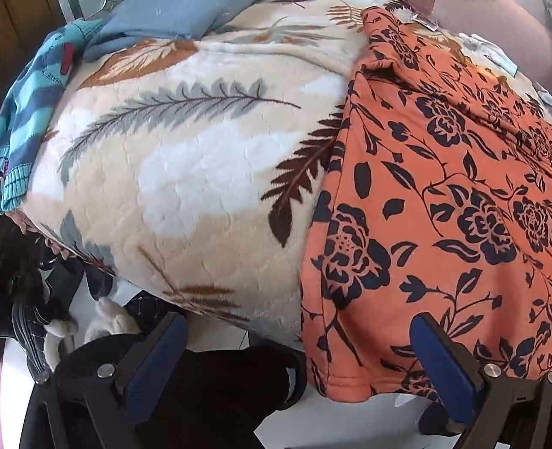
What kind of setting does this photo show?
It looks like a bedroom, with fabrics spread over what seems to be a bed above a pale, shiny floor.
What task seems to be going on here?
Handling or folding fabric on a bed
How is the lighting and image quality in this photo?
The scene is brightly lit and mostly clear, though the pale floor looks washed out.
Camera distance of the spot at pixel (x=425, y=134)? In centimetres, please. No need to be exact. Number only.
21
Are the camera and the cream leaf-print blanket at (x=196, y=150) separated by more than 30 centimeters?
no
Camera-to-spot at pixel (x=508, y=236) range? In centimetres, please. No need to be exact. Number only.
16
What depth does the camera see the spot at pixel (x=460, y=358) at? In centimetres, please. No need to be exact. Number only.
6
